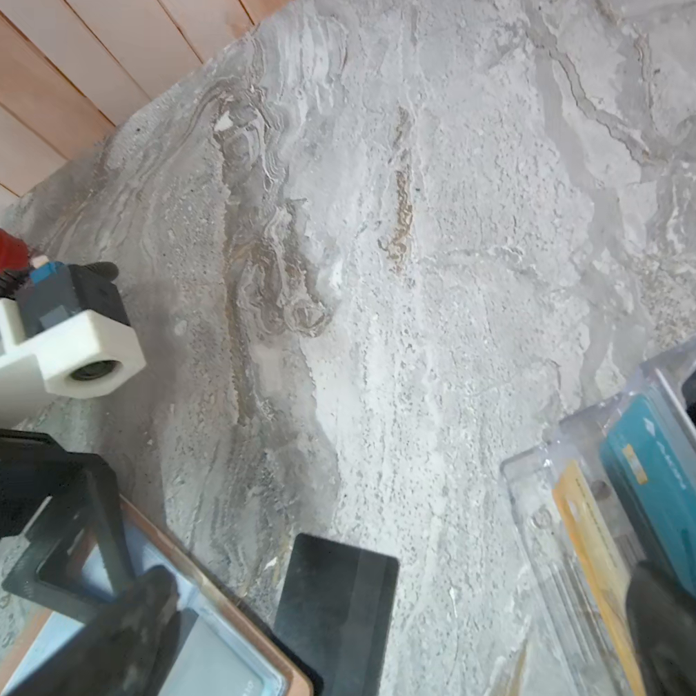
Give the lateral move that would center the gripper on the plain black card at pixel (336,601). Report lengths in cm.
2.6 centimeters left
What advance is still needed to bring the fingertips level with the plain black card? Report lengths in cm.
7.0 centimeters
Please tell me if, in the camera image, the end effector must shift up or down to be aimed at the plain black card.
Down
